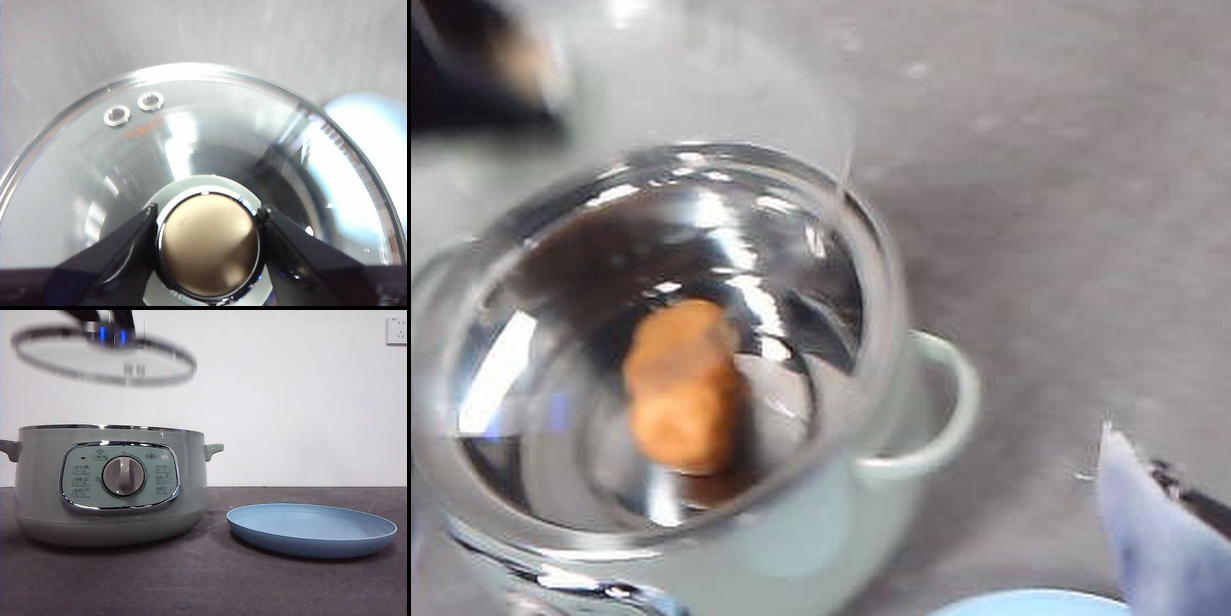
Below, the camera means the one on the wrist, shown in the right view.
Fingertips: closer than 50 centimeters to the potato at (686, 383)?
yes
